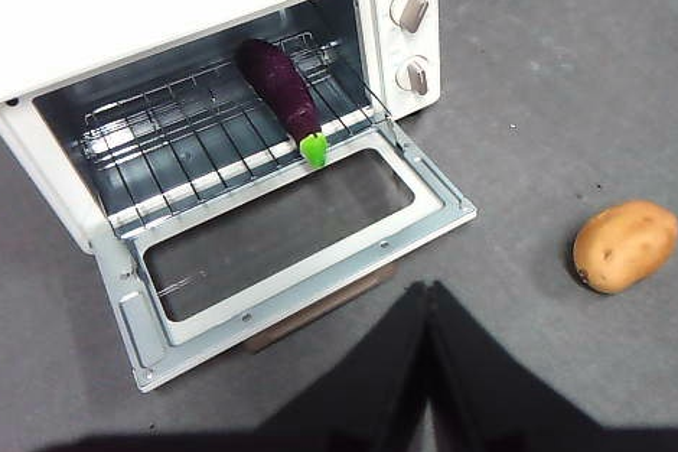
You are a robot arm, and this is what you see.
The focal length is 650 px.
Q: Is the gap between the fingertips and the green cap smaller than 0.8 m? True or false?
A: True
